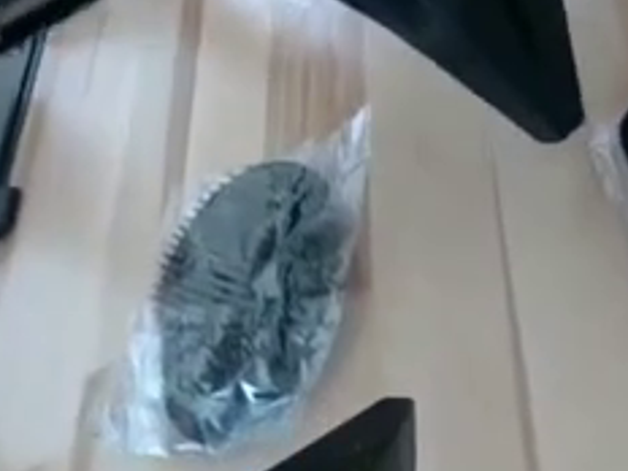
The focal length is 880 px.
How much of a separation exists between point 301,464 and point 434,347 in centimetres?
13.1

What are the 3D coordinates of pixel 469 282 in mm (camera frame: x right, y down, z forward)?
(39, 12, 216)

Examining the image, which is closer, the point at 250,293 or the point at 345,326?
the point at 345,326

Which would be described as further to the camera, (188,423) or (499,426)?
(188,423)

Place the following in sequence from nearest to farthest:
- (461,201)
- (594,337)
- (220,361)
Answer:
(594,337) < (461,201) < (220,361)

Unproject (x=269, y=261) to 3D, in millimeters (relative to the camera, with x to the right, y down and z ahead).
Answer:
(-12, 8, 266)

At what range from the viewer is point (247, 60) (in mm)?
357

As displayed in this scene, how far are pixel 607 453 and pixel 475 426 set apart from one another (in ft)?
0.117

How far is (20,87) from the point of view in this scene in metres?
0.538

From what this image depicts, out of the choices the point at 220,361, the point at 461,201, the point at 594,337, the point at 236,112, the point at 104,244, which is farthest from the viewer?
the point at 104,244

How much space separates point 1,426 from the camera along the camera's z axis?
362 mm

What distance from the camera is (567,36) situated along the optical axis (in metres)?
0.189

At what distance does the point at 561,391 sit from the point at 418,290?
57 mm

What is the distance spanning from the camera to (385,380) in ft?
0.728

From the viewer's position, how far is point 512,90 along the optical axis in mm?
187

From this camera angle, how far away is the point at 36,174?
45.8cm

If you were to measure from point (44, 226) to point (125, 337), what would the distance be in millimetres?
116

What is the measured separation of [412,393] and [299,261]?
6.1cm

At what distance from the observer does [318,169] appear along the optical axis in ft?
0.933

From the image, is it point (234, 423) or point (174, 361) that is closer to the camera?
point (234, 423)

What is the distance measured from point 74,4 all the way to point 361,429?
145mm

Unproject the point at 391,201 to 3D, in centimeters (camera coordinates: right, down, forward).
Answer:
(2.2, -1.0, 25.3)

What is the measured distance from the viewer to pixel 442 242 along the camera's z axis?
0.229 m
